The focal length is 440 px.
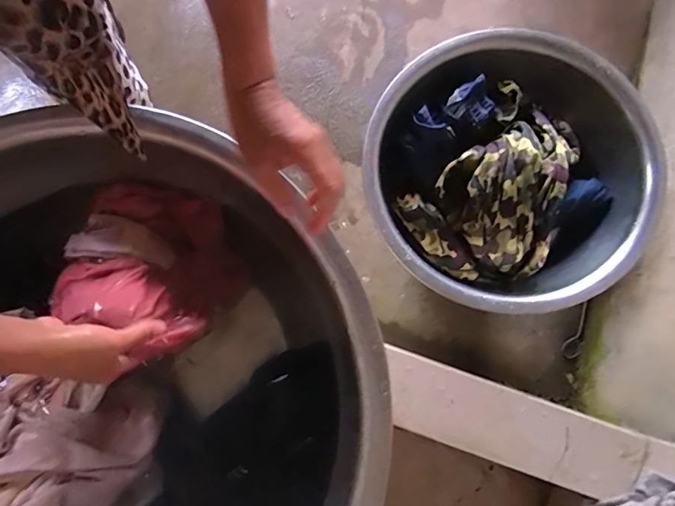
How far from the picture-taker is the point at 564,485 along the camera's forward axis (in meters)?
0.643

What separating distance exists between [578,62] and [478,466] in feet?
2.348

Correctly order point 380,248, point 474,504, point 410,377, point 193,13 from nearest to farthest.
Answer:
point 410,377 < point 474,504 < point 380,248 < point 193,13

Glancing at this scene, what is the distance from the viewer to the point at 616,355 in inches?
37.38

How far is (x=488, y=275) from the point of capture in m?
0.722

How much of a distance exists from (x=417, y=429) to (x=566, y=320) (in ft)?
2.046

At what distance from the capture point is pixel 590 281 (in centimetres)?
63.8

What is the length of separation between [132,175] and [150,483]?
392 millimetres

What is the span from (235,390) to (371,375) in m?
0.224

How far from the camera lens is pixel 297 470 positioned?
56.4 cm

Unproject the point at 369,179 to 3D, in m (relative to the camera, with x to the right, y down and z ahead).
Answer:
(0.045, -0.108, 0.658)

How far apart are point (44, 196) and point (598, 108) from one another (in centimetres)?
83.0

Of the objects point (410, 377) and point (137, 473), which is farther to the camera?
point (410, 377)

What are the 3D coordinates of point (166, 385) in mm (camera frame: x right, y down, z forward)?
(-229, 177, 574)

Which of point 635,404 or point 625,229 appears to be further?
point 635,404

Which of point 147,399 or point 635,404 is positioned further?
point 635,404

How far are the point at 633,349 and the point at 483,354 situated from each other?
281 millimetres

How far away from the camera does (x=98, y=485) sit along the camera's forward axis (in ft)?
1.674

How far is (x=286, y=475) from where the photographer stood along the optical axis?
571 millimetres

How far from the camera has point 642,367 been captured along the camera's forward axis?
0.875 m

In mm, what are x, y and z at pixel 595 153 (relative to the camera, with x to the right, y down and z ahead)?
(420, -164, 762)

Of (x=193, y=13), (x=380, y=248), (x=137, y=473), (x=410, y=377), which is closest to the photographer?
(x=137, y=473)

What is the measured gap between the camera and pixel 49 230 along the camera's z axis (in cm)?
55.9
